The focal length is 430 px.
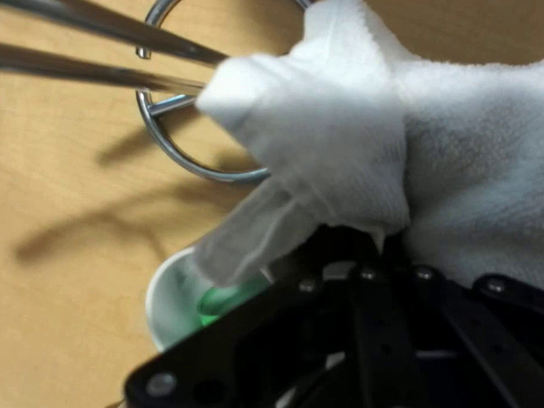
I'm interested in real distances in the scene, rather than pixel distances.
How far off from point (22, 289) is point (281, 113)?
316 millimetres

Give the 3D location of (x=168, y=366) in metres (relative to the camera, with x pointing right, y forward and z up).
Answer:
(-0.021, 0.090, -0.033)

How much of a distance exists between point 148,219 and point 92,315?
9.5 cm

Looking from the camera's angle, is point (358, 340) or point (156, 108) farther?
point (156, 108)

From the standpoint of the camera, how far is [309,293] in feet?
0.38

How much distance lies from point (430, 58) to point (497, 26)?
3.9cm

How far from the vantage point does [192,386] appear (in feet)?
0.28

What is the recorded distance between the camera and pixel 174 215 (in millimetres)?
310

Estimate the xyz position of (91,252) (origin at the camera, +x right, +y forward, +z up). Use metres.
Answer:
(-0.135, 0.333, -0.037)

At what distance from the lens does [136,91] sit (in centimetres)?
29.6

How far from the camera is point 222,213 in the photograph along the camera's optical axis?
30.1 cm

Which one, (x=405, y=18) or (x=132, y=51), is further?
(x=132, y=51)

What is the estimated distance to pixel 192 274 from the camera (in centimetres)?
25.7

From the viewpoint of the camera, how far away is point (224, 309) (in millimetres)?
257

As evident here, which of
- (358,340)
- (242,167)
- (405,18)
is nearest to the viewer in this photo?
(358,340)

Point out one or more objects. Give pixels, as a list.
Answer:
- towel (500, 170)

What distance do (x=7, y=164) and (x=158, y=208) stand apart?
0.413ft

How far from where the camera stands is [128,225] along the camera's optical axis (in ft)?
1.05
